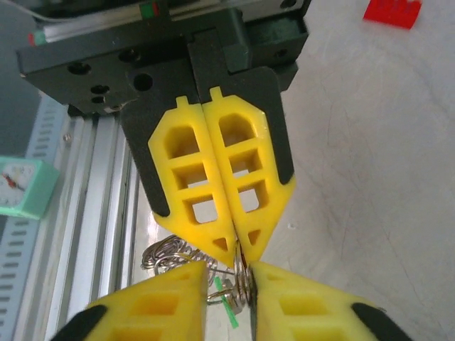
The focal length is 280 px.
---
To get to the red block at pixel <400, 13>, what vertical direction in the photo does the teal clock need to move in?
up
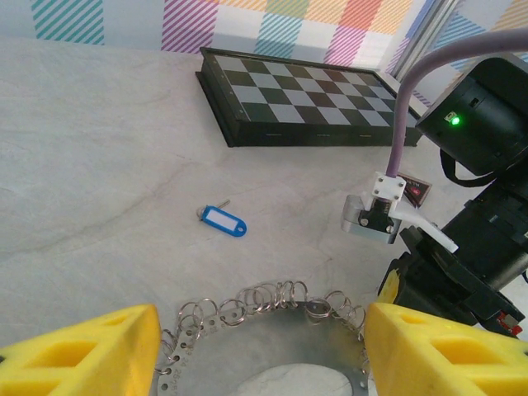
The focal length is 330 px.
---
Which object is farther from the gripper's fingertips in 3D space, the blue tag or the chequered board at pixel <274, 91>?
the chequered board
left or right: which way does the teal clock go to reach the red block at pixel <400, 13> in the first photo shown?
right
